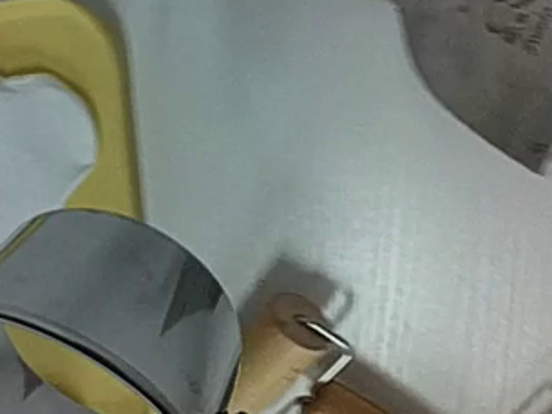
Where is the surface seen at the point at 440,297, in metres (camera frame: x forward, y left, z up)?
(0.258, -0.070, -0.039)

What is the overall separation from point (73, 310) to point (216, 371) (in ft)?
0.09

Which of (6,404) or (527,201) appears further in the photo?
(527,201)

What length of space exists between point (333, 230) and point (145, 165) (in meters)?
0.08

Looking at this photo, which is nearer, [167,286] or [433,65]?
[167,286]

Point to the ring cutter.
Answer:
[73, 366]

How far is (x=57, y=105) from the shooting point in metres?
0.25

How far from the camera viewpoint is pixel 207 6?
0.783 ft

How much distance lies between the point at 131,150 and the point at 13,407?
15.6 centimetres

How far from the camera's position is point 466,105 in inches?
8.55

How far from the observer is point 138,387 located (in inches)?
3.31

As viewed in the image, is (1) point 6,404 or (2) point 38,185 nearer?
(1) point 6,404

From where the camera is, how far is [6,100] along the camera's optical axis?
25.1 centimetres

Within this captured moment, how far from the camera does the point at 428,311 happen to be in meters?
0.26

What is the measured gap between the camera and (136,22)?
245 mm

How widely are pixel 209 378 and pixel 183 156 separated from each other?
16.9 cm

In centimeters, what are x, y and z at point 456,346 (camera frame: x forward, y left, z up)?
(26.3, -7.9, -6.2)

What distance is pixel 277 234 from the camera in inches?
10.27
